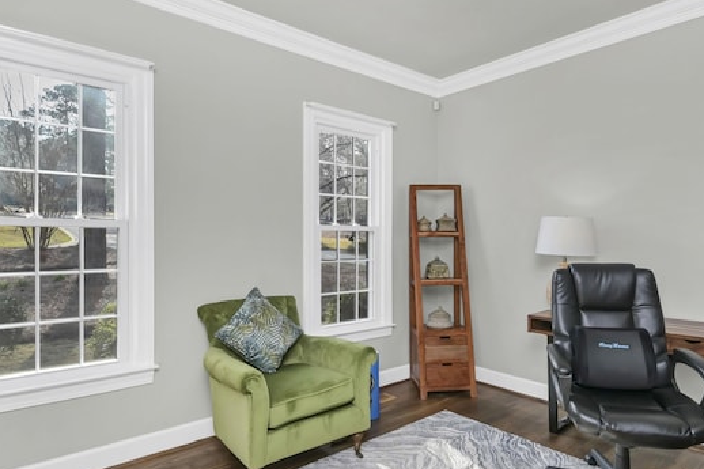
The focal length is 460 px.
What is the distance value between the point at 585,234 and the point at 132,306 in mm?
2971

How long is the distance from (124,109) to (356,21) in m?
1.65

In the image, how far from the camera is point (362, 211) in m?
4.08

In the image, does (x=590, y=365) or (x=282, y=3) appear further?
(x=282, y=3)

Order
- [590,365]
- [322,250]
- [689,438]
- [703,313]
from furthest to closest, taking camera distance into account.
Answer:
[322,250], [703,313], [590,365], [689,438]

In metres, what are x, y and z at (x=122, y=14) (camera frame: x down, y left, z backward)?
(-1.28, 1.33, -2.73)

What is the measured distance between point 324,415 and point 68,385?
140 centimetres

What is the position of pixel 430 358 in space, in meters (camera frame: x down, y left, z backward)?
(1.03, -0.65, -3.80)

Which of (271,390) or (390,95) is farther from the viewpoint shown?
(390,95)

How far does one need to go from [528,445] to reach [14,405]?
290 cm

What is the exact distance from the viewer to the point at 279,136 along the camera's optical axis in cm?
339

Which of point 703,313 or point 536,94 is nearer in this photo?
point 703,313

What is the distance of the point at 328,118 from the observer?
3.70 metres

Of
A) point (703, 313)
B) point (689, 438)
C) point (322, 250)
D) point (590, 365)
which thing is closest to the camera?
point (689, 438)

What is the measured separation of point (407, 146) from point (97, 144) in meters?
2.54

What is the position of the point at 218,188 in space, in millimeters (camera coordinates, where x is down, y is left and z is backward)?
(-306, 888, -3086)

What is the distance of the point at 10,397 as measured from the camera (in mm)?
2349

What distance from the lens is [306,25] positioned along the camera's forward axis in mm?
3322

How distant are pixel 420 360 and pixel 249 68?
2.60m

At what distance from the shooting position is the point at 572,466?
2574 millimetres

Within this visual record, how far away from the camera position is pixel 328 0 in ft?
9.80

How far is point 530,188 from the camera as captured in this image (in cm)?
381

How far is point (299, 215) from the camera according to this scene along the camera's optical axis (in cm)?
350
